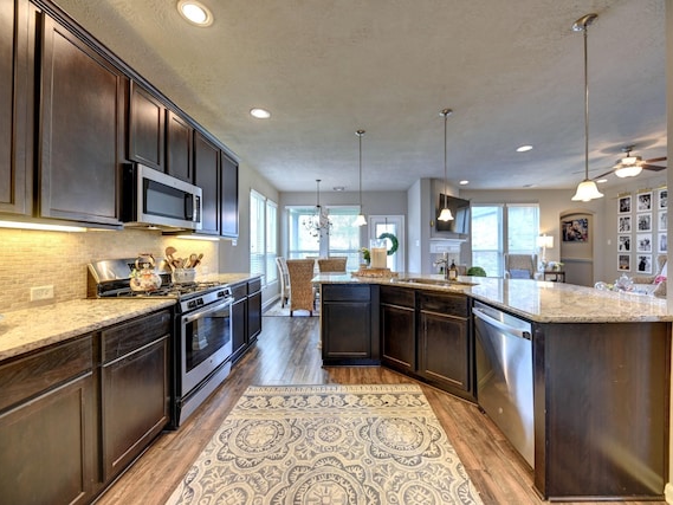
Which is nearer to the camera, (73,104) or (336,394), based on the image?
(73,104)

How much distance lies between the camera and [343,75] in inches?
91.8

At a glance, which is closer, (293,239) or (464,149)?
(464,149)

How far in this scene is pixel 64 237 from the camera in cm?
184

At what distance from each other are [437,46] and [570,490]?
8.73 feet

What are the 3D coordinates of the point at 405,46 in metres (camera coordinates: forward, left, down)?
(1.99, -0.46, -1.39)

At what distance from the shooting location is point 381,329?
297 cm

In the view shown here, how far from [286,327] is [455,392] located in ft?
9.23

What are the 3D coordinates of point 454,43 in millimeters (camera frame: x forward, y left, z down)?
(1963, -786, -1390)

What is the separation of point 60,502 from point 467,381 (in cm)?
241

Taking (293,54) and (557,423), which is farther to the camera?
(293,54)

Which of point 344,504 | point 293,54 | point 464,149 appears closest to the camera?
point 344,504

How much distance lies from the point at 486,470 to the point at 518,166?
4.95m

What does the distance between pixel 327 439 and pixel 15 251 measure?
6.80 ft

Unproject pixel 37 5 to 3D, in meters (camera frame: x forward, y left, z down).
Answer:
(1.34, 1.38, -1.14)

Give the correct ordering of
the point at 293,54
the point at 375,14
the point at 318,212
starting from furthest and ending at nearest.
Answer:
the point at 318,212, the point at 293,54, the point at 375,14

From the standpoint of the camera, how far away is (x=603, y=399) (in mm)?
1459

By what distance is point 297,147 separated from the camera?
4061 millimetres

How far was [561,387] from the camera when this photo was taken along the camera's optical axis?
57.6 inches

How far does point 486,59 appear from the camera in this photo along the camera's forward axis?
7.09 ft

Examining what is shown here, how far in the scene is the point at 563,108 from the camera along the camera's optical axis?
2.96 m

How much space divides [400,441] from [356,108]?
2.83 metres

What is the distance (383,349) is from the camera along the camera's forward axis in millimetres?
2958
